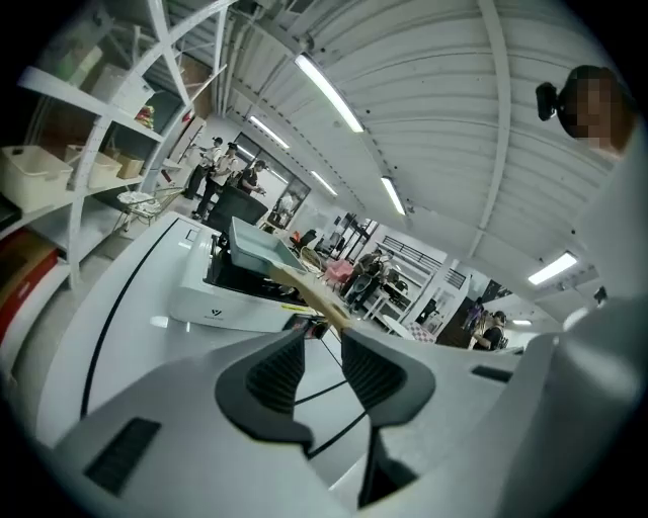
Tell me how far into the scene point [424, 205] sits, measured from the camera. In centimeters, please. Approximately 289.9 centimeters
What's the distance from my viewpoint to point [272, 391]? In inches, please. Approximately 2.4 inches
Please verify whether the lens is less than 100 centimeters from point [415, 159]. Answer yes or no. No
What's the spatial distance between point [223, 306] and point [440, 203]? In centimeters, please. Approximately 350.1 centimeters
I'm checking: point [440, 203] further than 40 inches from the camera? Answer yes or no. Yes
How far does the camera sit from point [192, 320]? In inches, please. Approximately 6.9 inches
